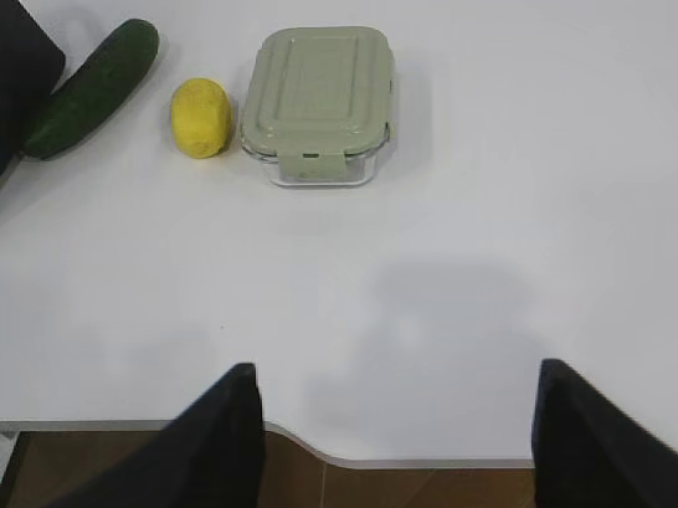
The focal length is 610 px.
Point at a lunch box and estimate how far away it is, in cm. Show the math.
Position in the image: (318, 101)
Endpoints: (244, 106), (394, 106)
Apparent size = 394 - 244 = 150 px
True size: about 10.8 cm
Depth = focal length * true size / apparent size = 610 * 10.8 / 150 = 43.9 cm
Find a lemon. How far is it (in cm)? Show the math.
Position in the image: (200, 118)
Endpoints: (202, 77), (202, 158)
Apparent size = 158 - 77 = 81 px
True size: about 6.5 cm
Depth = focal length * true size / apparent size = 610 * 6.5 / 81 = 49.0 cm
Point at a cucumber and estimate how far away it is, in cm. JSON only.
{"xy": [91, 88], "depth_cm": 49.8}
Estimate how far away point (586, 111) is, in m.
0.493
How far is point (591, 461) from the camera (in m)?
0.091
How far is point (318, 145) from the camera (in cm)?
40.9
